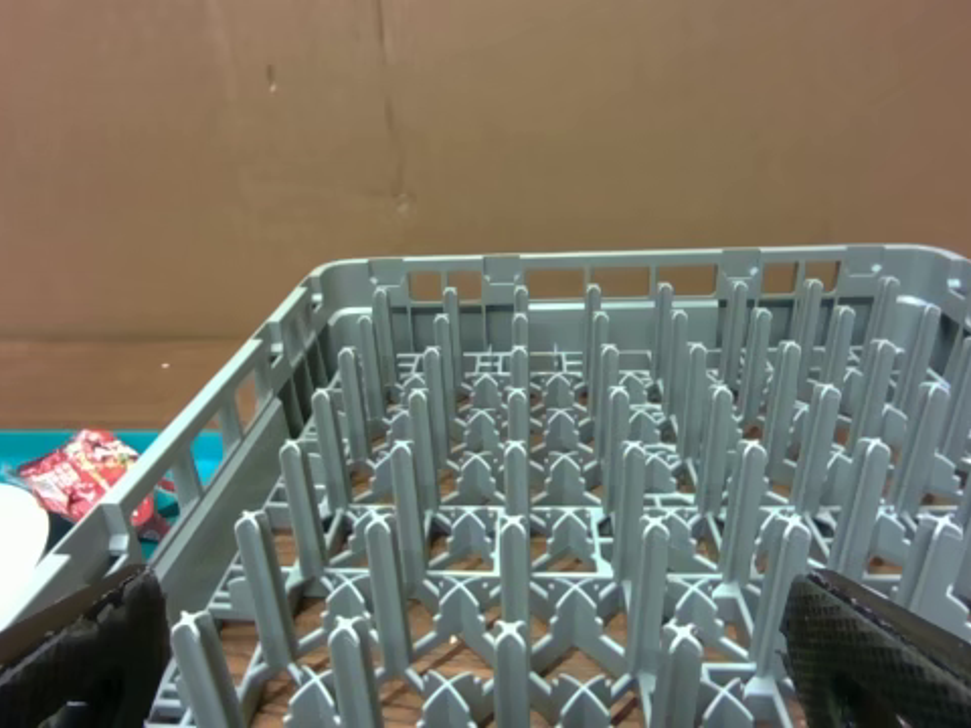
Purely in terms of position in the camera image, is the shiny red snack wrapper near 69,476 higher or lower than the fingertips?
higher

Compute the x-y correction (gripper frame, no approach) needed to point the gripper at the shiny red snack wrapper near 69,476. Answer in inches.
left: 10.1 in; down: 6.4 in

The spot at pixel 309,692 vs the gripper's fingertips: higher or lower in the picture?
lower

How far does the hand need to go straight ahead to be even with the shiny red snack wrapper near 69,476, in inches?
10.5 in

